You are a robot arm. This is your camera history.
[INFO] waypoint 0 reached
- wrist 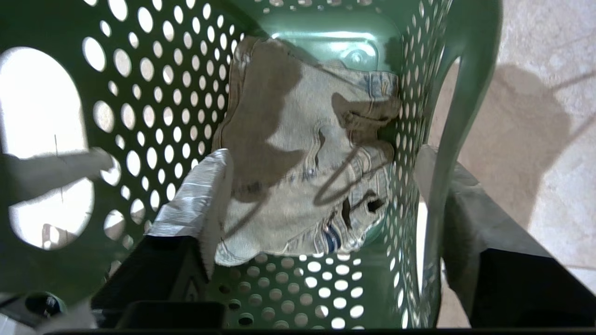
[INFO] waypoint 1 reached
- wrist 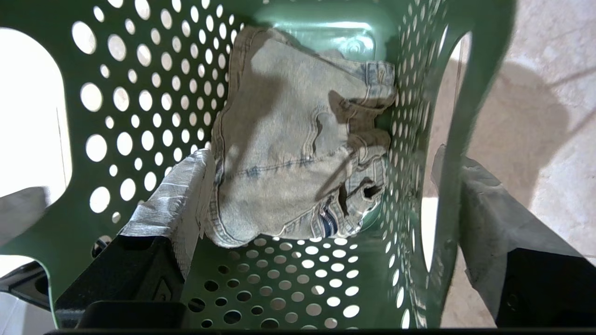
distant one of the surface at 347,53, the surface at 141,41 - The surface at 347,53
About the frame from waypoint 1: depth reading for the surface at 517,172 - 16 inches
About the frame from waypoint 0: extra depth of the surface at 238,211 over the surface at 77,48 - 7 inches
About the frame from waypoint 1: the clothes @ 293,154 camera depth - 14 inches
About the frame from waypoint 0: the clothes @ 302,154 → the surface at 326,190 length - 2 inches
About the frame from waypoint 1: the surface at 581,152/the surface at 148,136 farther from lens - The surface at 581,152
